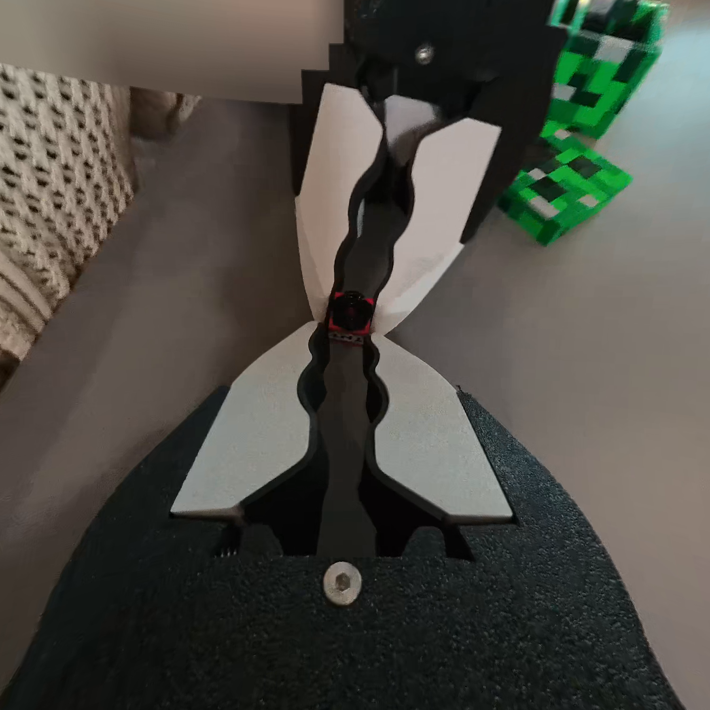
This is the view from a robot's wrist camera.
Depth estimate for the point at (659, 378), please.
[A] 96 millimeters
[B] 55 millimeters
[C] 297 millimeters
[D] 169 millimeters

[D] 169 millimeters

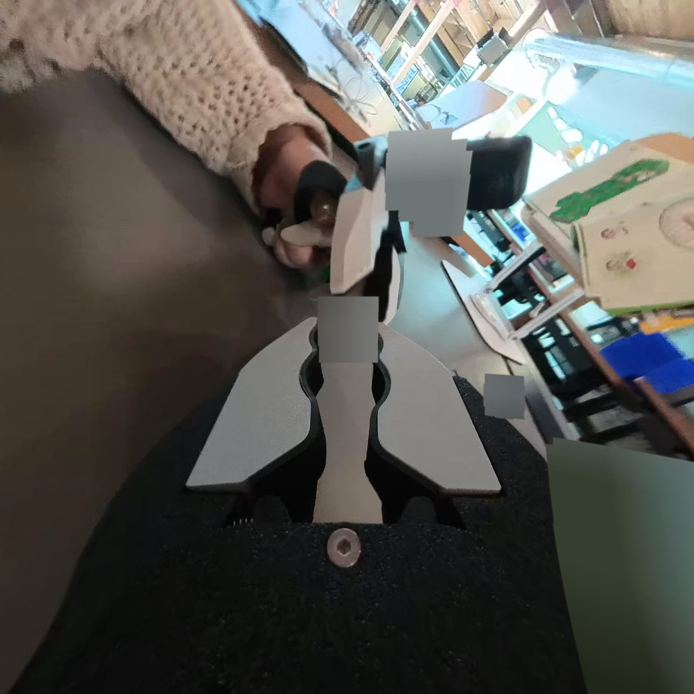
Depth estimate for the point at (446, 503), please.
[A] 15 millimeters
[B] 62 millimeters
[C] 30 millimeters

[B] 62 millimeters

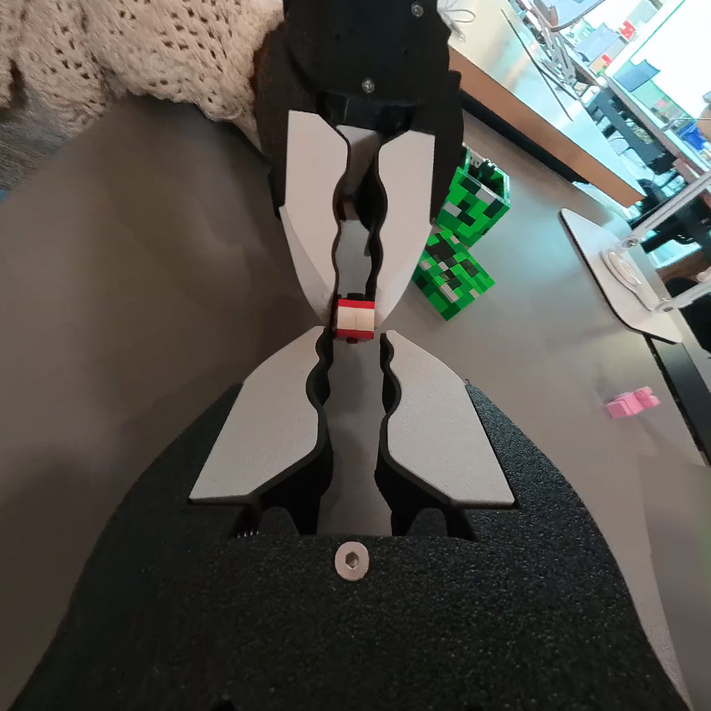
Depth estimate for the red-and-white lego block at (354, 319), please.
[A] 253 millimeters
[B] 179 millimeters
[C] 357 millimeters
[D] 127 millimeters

[D] 127 millimeters

